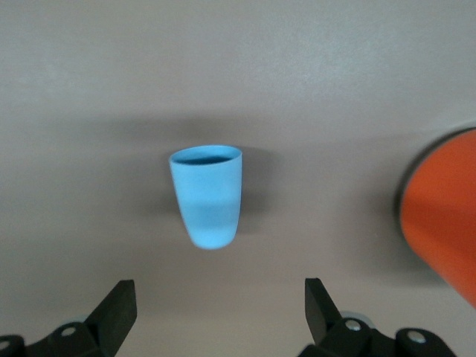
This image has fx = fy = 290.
Q1. With 0.09m more along my pointing direction, would I still be short of the cup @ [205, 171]?
[A] No
[B] Yes
A1. [B] Yes

Q2. L/R offset to the cup from the tips?
[A] left: 0.021m
[B] right: 0.021m
A2. [A] left: 0.021m

Q3. In the gripper's frame, where vertically is the cup compared with the gripper's line of pointing?
[A] down: 0.054m
[B] up: 0.054m
A3. [B] up: 0.054m

